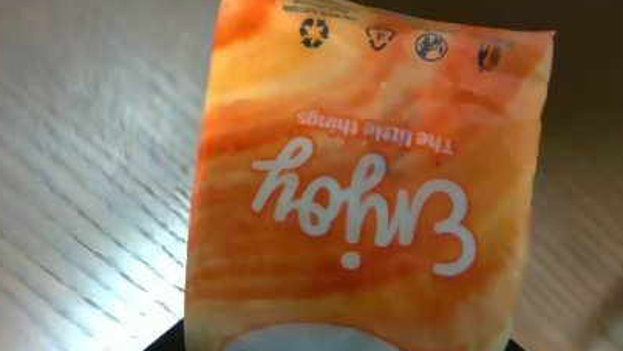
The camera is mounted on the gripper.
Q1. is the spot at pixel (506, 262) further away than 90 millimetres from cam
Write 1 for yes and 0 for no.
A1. 0

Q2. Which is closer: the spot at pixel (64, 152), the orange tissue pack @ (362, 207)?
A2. the orange tissue pack @ (362, 207)

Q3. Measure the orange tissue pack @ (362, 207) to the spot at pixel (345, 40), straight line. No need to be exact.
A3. roughly 25 millimetres

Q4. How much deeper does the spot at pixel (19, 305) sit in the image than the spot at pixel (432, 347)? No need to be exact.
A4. roughly 88 millimetres

